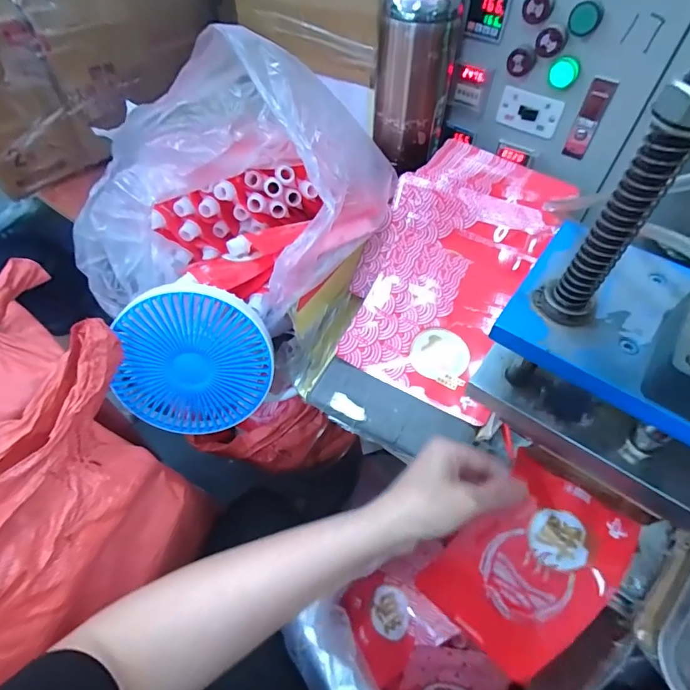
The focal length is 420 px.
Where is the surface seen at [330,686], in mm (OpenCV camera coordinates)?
(-15, 347, 429)

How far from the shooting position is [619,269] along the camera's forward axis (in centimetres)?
27.5

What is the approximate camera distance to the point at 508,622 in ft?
1.130

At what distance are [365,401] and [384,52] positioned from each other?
40.3 centimetres

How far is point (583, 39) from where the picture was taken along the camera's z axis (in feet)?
1.437

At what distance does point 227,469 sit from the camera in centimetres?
119.2

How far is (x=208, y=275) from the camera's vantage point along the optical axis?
0.483m

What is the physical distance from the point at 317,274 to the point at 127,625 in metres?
0.329

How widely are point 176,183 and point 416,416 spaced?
0.354 meters

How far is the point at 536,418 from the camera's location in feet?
1.011

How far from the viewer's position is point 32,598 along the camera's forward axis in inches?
12.46

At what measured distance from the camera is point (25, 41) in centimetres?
60.6

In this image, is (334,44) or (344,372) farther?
(334,44)

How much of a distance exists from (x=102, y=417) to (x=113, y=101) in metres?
0.535

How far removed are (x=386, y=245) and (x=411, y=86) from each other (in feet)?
0.631

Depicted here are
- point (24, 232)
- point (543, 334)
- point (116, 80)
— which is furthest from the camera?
point (24, 232)

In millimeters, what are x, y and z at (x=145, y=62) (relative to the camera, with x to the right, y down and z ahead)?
(-343, -486, 726)

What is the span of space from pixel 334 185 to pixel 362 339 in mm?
172

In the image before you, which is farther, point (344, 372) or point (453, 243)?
point (453, 243)

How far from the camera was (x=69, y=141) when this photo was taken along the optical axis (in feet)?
2.404

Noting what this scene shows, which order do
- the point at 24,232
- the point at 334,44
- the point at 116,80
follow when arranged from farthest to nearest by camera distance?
1. the point at 24,232
2. the point at 116,80
3. the point at 334,44

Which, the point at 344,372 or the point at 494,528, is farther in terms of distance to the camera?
the point at 344,372

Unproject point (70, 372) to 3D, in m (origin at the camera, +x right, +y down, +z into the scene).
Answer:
(-0.243, 0.025, 0.374)
